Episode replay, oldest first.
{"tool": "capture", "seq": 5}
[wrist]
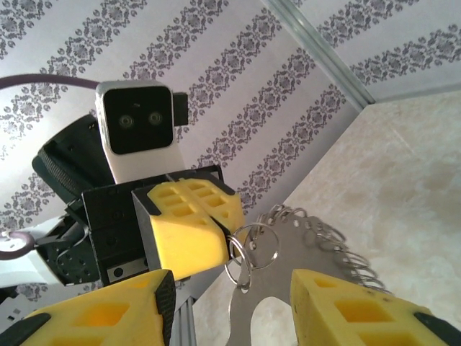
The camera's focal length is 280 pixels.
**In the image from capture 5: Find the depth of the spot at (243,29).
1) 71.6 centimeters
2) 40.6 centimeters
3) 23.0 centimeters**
1)

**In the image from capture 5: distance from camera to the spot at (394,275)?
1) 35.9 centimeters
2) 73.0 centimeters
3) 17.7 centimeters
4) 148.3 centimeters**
1)

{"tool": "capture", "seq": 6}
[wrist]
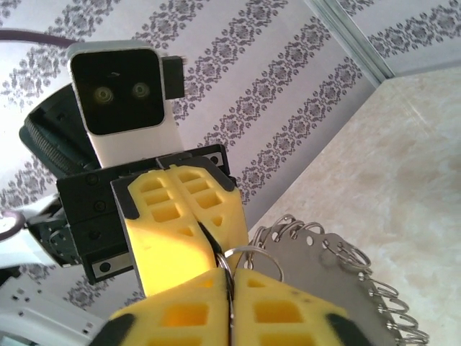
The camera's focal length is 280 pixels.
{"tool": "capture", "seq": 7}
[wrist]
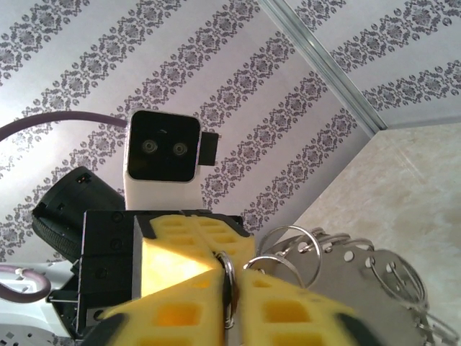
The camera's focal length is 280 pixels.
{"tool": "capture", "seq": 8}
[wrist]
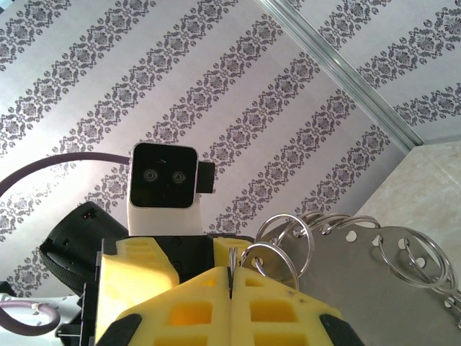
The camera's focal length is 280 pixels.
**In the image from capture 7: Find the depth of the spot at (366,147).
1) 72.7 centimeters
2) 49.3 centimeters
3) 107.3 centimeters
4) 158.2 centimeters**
1)

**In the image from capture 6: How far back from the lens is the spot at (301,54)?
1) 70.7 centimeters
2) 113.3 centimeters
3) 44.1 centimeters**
1)

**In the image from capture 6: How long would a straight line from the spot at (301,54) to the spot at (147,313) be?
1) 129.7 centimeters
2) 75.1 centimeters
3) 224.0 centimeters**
2)

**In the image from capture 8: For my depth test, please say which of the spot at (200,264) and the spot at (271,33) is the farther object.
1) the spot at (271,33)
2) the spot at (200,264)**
1)

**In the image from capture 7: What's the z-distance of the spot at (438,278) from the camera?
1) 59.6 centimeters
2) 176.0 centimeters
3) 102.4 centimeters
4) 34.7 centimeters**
4)

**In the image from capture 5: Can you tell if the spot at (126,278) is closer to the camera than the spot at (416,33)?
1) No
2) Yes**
2)

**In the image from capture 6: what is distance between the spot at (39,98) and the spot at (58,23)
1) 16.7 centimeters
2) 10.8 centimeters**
1)

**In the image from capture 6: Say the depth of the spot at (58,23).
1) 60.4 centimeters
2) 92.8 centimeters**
1)

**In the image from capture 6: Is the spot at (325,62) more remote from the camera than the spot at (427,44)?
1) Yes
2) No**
1)

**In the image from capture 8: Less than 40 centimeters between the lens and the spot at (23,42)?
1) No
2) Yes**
1)

